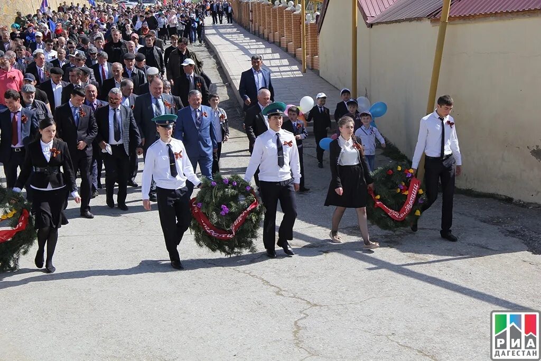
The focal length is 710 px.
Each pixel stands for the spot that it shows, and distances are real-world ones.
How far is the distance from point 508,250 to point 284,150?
2943mm

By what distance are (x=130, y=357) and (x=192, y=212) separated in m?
2.52

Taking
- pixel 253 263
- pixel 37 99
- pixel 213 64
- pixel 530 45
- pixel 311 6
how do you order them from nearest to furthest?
1. pixel 253 263
2. pixel 530 45
3. pixel 37 99
4. pixel 213 64
5. pixel 311 6

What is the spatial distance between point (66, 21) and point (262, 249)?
27.0 meters

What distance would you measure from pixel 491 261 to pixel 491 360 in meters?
2.57

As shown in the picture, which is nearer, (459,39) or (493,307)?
(493,307)

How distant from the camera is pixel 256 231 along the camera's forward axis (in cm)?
845

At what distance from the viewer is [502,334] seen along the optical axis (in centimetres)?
607

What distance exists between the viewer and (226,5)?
4859 centimetres

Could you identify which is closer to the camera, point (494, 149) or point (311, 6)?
point (494, 149)

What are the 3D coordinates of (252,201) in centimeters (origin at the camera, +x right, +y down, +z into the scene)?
(-21, 25, 833)

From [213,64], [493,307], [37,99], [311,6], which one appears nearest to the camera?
[493,307]

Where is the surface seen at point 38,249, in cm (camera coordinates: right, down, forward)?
(-272, 81, 828)

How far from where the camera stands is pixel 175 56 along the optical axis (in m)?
16.1

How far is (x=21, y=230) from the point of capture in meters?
7.88

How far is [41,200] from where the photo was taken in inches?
313

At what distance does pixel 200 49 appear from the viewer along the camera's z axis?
3250 centimetres

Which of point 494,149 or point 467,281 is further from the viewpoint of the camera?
point 494,149

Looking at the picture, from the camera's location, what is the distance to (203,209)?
26.6 ft

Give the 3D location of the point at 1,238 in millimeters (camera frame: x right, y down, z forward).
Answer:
(-2968, 641, 7785)

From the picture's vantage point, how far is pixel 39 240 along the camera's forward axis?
7.93 meters

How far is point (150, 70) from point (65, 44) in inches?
287

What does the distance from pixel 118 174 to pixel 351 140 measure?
4.01m
